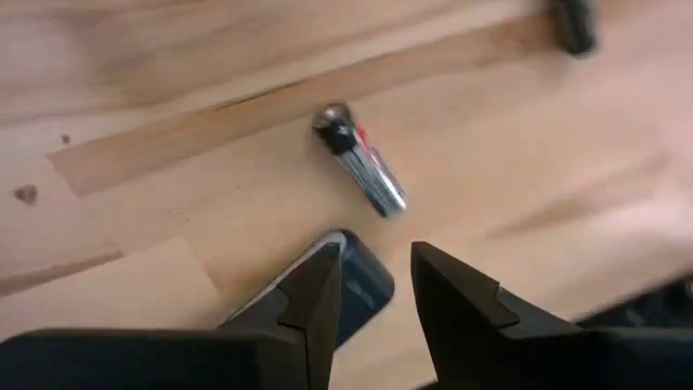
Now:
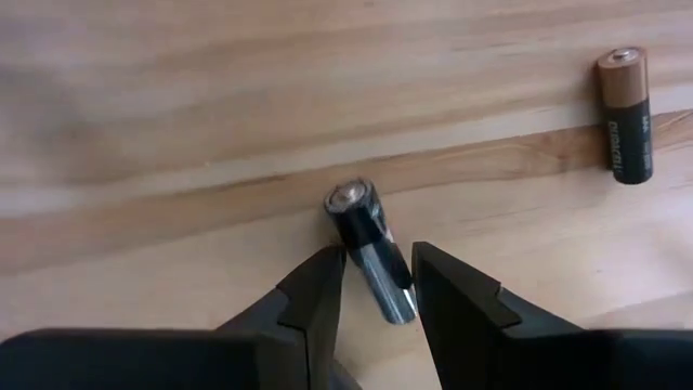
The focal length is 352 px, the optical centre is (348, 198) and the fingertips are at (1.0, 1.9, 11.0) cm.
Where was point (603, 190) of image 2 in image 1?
[561, 69]
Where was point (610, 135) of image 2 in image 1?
[559, 17]
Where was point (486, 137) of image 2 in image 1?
[458, 29]
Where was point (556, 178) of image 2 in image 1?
[520, 61]
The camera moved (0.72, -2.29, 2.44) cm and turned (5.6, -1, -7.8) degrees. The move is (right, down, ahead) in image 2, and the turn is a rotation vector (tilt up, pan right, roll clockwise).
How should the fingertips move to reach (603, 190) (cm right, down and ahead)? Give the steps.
In image 1: (561, 69)
Lens distortion: small
With the camera's turn undone = (561, 69) rotated by (-5.6, 1, 7.8) degrees = (577, 135)
Disparity in y = 135 − 190 = -55 px
Pixels from centre = 135 − 198 = -63 px
Depth = (focal length × move down − pixels from centre × move ahead) ÷ disparity = (352 × (-2.29) − (-63) × 2.44) ÷ (-55) = (-806.08 − (-153.72)) ÷ (-55) = -652.36 ÷ (-55) = 11.9 cm
Right of the camera = (x − centre x) × depth ÷ focal length = (603 − 348) × 11.9 ÷ 352 = 8.6 cm
Down from the camera = (y − centre y) × depth ÷ focal length = (190 − 198) × 11.9 ÷ 352 = -0.3 cm
Offset = (right, down, depth) − fingertips = (8.6, -0.3, 11.9) − (1.0, 1.9, 11.0) = (7.6, -2.2, 0.9) cm
Between the fingers? no
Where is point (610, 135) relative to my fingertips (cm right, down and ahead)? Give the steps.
In image 1: (559, 17)
Lens distortion: small
With the camera's turn undone = (559, 17) rotated by (-5.6, 1, 7.8) degrees = (579, 86)
Disparity in y = 86 − 135 = -49 px
Pixels from centre = 86 − 198 = -112 px
Depth = (focal length × move down − pixels from centre × move ahead) ÷ disparity = (352 × (-2.29) − (-112) × 2.44) ÷ (-49) = (-806.08 − (-273.28)) ÷ (-49) = -532.8 ÷ (-49) = 10.9 cm
Right of the camera = (x − centre x) × depth ÷ focal length = (610 − 348) × 10.9 ÷ 352 = 8.1 cm
Down from the camera = (y − centre y) × depth ÷ focal length = (135 − 198) × 10.9 ÷ 352 = -2.0 cm
Offset = (right, down, depth) − fingertips = (8.1, -2.0, 10.9) − (1.0, 1.9, 11.0) = (7.1, -3.9, -0.1) cm
Between the fingers? no
